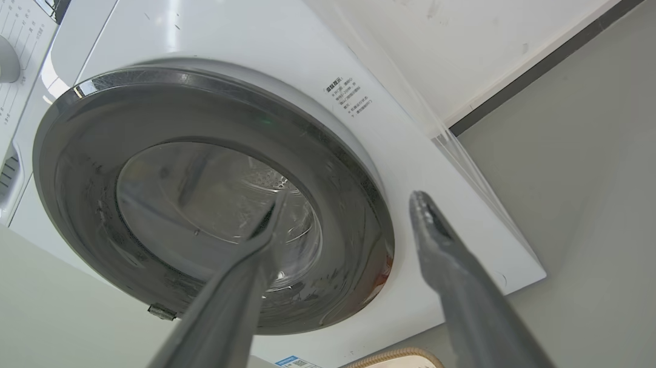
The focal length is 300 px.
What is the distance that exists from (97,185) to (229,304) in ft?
1.471

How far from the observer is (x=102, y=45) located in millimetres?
332

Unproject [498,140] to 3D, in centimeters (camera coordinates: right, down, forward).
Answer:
(50.8, -13.2, 86.3)

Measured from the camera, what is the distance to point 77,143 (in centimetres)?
36.1

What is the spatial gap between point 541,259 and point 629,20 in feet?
2.398

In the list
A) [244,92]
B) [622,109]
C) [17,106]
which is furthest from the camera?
[622,109]

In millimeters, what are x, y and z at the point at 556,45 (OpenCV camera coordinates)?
(655, -400, 801)

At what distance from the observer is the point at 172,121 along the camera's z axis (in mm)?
334

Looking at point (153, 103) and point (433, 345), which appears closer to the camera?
point (153, 103)

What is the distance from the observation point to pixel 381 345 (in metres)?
0.677

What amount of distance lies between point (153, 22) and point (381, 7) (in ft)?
2.306

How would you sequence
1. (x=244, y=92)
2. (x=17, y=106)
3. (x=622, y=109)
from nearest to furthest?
(x=244, y=92)
(x=17, y=106)
(x=622, y=109)

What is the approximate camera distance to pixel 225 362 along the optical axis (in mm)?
64

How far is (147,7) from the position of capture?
306mm

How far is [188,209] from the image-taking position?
0.526 metres

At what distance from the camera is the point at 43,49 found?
346 millimetres

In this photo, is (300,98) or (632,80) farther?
(632,80)

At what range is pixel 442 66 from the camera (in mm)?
904

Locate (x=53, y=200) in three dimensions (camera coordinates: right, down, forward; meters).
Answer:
(-0.378, 0.022, 0.420)

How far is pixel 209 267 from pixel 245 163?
0.762ft

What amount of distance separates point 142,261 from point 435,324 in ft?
1.871

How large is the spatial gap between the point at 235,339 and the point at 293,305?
0.496 meters
